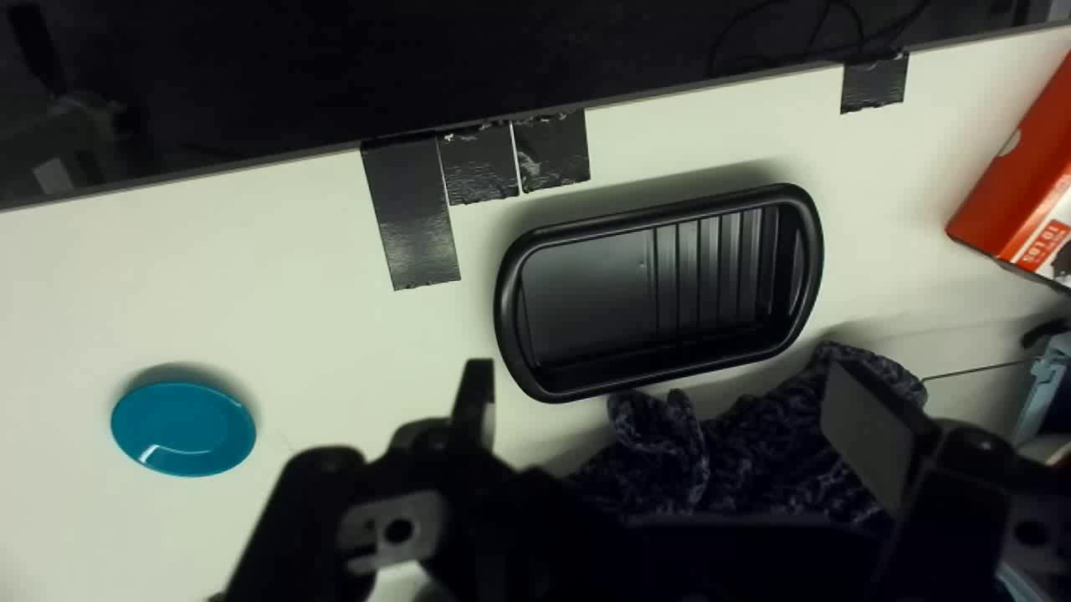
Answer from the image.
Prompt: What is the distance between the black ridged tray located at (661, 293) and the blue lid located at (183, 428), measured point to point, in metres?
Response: About 0.385 metres, straight-line.

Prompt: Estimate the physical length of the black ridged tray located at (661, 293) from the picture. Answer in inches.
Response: Roughly 10.2 inches.

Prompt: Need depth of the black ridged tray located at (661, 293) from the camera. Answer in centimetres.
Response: Depth: 49.1 centimetres.

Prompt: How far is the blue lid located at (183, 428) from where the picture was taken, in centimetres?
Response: The camera is 47.1 centimetres from the blue lid located at (183, 428).

